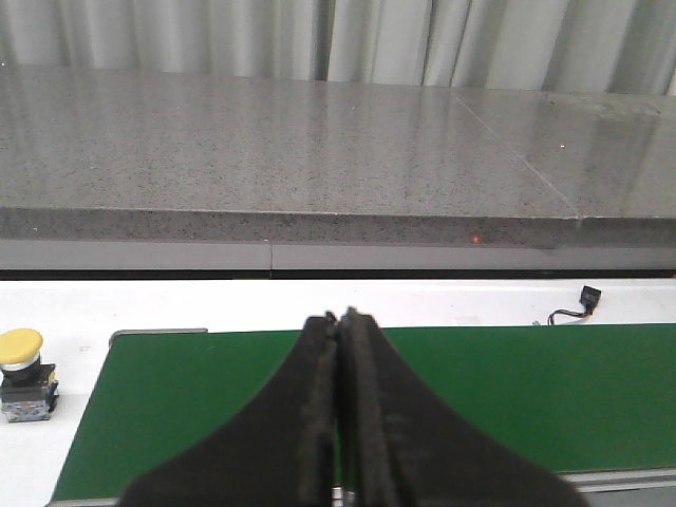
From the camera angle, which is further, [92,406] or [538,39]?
[538,39]

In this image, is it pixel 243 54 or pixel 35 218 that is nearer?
pixel 35 218

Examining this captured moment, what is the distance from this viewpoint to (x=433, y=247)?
643 millimetres

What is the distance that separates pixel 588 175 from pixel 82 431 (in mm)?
699

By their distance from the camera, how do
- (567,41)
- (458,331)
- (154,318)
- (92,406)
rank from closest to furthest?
(92,406), (458,331), (154,318), (567,41)

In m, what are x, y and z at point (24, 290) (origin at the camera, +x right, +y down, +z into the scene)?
(-0.354, 0.069, 0.588)

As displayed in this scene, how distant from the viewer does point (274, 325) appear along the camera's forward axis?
0.56 metres

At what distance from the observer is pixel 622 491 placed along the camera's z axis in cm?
40.3

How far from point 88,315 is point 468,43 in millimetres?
969

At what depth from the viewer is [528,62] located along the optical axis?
1222mm

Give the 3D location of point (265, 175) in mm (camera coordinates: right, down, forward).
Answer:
(-96, -71, 679)

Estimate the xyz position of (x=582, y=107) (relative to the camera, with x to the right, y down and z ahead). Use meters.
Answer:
(0.517, -0.260, 1.108)

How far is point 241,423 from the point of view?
2.79 inches

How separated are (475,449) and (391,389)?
19 millimetres

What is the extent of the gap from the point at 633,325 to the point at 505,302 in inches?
6.19

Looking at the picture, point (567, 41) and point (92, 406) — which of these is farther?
point (567, 41)

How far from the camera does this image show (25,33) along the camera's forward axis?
3.438 feet

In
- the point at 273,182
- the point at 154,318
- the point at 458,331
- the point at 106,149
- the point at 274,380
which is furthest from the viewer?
the point at 106,149

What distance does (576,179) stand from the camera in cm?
74.0

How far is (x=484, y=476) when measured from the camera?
0.188 feet

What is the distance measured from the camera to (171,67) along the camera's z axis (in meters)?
1.13

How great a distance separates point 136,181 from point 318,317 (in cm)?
57.8

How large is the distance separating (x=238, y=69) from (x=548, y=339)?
2.984 ft
